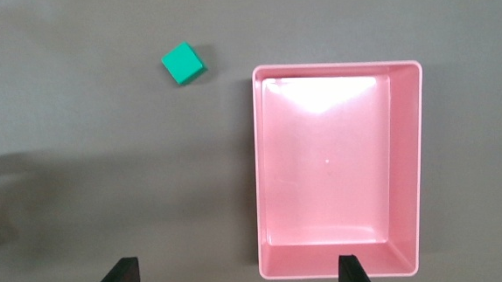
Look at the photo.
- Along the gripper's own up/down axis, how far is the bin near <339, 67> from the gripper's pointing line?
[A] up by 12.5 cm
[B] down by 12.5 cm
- [A]
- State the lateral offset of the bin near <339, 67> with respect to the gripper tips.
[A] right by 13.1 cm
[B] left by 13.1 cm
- [A]
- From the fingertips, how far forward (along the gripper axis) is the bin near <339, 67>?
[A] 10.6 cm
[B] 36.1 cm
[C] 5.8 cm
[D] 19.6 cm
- [B]
